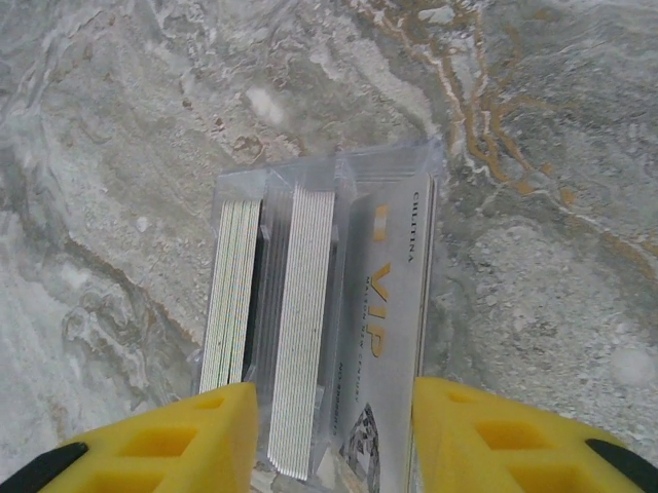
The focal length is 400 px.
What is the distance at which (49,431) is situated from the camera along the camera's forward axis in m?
0.287

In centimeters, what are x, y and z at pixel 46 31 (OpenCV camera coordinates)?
(-25.5, -19.4, 35.8)

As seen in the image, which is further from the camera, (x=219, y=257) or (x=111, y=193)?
(x=111, y=193)

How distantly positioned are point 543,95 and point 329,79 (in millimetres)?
99

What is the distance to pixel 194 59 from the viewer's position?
0.254 m

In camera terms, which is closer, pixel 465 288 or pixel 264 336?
pixel 264 336

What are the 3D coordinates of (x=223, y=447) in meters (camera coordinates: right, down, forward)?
(-0.018, 0.035, 0.069)

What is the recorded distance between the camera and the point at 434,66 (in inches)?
6.91

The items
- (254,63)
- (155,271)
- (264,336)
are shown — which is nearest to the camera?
(264,336)

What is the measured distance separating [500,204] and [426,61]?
0.242 ft

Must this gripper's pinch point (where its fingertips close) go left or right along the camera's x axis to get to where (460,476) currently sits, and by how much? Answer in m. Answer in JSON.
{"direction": "right", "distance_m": 0.019}

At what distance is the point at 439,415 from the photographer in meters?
0.073

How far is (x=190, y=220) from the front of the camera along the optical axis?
239mm

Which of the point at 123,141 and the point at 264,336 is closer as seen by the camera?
the point at 264,336

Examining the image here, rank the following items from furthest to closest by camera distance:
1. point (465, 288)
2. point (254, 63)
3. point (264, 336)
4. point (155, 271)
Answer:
point (155, 271)
point (254, 63)
point (465, 288)
point (264, 336)

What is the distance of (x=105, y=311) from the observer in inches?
10.64

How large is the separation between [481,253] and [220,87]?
0.179m

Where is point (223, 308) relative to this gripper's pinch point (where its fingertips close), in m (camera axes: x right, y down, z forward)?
(-0.038, -0.014, 0.045)

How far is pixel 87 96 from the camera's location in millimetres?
312

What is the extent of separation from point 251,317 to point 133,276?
0.166 metres

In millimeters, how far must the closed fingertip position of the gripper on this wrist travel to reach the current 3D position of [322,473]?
110

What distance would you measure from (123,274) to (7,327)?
0.514ft

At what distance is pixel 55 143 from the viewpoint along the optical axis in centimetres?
32.8

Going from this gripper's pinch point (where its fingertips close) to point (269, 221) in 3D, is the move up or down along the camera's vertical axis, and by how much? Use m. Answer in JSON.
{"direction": "up", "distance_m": 0.044}

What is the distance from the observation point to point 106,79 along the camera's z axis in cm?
30.1

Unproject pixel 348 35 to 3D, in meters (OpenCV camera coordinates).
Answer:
(0.009, -0.106, 0.199)

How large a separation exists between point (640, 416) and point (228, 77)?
24.8 cm
